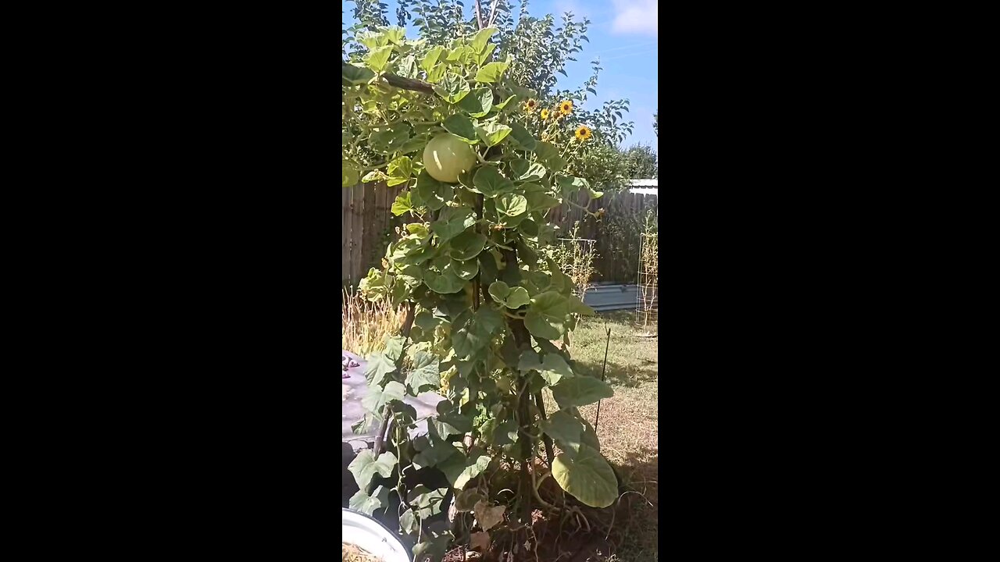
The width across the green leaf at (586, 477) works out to 0.22 m.
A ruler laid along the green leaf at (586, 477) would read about 0.33 m.
